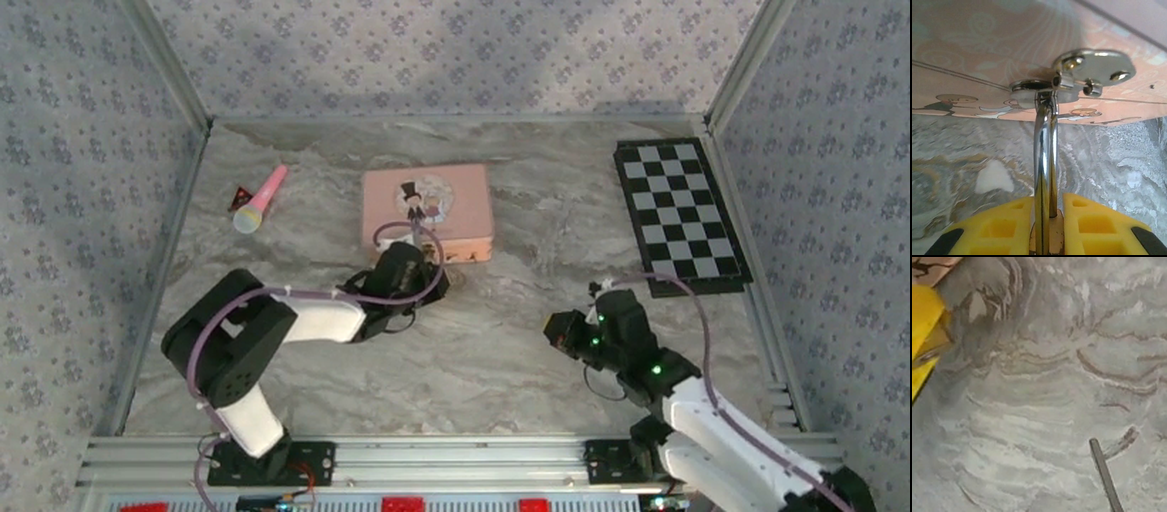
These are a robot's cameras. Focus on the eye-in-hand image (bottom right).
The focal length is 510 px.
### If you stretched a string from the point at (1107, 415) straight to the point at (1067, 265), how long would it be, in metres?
0.076 metres

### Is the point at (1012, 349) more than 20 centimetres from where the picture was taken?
Yes

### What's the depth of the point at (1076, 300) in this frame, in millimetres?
234 millimetres

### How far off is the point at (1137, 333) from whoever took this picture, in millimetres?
199 millimetres

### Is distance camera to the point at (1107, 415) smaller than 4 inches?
No

